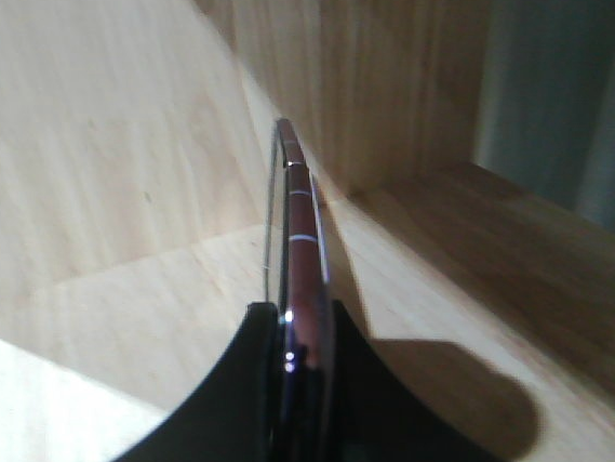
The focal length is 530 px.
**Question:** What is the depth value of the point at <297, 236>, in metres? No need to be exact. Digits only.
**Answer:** 0.11

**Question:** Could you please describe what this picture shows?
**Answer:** A dark gripper with a reddish-brown, glossy strip along it points towards pale, wood-grained surfaces that meet at a corner, with shadows falling across them.

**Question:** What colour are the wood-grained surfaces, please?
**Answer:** They are a pale, light brown colour.

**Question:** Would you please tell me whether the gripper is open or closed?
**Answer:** It looks closed.

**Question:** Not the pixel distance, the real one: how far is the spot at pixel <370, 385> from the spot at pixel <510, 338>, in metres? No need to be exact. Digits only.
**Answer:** 0.16

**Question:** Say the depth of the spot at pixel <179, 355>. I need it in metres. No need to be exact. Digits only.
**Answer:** 0.22

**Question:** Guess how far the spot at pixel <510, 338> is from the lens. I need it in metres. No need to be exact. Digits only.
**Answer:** 0.22

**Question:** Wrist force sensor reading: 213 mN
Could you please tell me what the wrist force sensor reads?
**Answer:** The wrist force sensor reads 213 mN.

